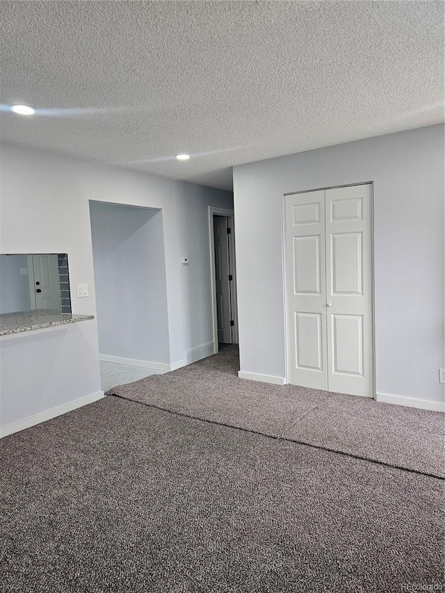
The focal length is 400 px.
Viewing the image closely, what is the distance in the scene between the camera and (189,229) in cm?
523

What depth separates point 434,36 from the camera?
1901 mm

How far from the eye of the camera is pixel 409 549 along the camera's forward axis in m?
1.86

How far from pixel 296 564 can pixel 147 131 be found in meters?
2.95

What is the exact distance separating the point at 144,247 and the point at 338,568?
398 centimetres

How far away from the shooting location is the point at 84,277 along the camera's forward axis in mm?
3936

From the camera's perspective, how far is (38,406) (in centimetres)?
350

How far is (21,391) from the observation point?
337 centimetres

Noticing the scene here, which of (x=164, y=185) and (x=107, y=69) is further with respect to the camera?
(x=164, y=185)

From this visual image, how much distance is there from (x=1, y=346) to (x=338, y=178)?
3246 millimetres

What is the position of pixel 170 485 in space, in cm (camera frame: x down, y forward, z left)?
(115, 245, 32)

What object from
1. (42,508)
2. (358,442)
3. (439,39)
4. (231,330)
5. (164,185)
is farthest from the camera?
(231,330)

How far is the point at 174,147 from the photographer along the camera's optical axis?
3588mm

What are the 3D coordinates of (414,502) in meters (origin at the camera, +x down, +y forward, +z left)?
(1.13, 2.20, -1.05)

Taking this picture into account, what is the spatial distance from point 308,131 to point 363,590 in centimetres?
303

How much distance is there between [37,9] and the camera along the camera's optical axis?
5.24 ft

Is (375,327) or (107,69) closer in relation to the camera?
(107,69)

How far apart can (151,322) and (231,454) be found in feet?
8.43

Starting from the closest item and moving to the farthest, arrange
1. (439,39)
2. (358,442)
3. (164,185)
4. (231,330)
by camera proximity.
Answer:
(439,39) → (358,442) → (164,185) → (231,330)

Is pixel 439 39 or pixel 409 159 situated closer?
pixel 439 39

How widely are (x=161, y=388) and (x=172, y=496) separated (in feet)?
6.43

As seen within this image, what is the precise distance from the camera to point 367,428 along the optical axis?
3.12 m

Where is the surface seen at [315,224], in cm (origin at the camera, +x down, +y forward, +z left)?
(-70, 393, -90)
